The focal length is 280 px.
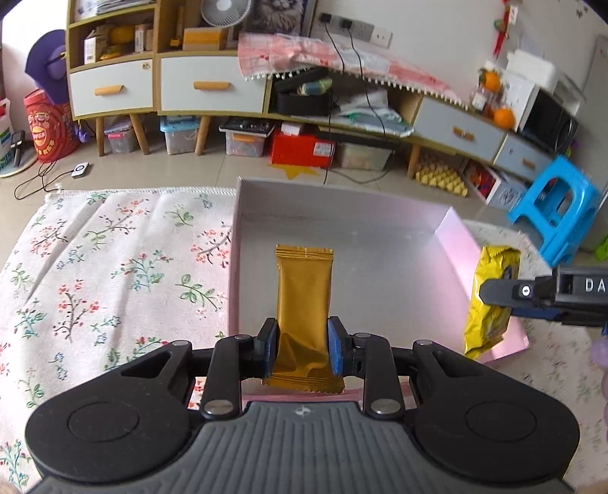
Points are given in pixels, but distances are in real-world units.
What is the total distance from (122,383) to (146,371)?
1.6cm

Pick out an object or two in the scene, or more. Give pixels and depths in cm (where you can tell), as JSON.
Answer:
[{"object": "red box", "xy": [301, 148], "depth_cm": 97.6}, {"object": "open pink box", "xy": [454, 238], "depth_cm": 30.1}, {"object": "long gold-brown snack packet", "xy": [304, 289], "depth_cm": 15.3}, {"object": "floral cloth", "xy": [113, 258], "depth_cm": 21.9}, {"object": "yellow packet", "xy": [490, 327], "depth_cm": 16.4}, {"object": "blue stool", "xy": [554, 213]}]

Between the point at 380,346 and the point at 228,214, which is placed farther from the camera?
the point at 228,214

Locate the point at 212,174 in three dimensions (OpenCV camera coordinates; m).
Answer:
(-0.302, -0.286, 0.908)

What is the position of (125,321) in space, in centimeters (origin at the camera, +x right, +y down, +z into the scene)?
(-13.6, 4.8, 18.4)

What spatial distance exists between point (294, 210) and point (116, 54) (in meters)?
1.02

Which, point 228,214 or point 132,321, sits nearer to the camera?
point 132,321

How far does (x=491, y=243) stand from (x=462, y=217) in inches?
30.67

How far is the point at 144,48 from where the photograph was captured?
27.68 inches

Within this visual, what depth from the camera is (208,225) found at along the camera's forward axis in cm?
26.9

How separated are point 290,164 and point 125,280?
35.28 inches

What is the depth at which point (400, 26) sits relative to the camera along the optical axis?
0.83m

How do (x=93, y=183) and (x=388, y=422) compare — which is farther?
(x=93, y=183)

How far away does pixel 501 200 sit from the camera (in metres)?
1.15

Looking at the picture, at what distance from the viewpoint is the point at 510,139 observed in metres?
0.93

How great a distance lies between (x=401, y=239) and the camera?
0.31m

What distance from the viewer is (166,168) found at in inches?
35.42

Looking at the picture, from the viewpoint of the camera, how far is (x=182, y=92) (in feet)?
2.51
